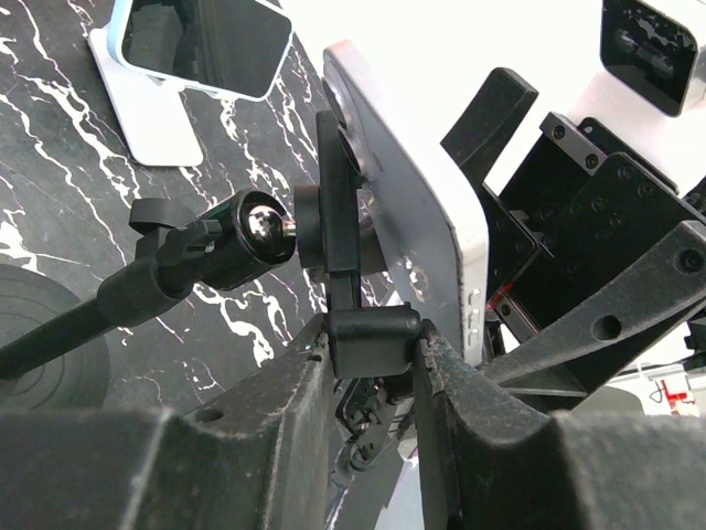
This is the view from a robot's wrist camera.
Q: Is the gripper positioned left of the stand near 150,110? True or false?
A: false
Q: would sliding the gripper to the right take it further from the dark phone near 212,43? True or false?
A: true
